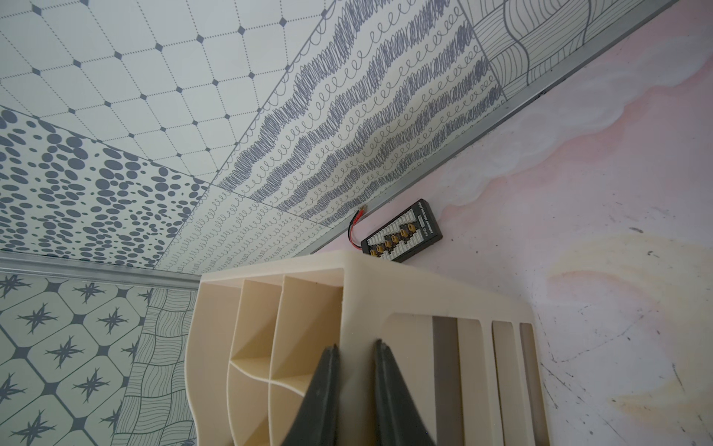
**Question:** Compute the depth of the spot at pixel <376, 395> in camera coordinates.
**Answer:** 0.080 m

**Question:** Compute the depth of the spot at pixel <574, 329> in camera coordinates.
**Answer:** 0.252 m

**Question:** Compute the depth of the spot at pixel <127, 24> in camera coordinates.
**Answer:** 0.241 m

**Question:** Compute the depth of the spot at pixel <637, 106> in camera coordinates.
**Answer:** 0.263 m

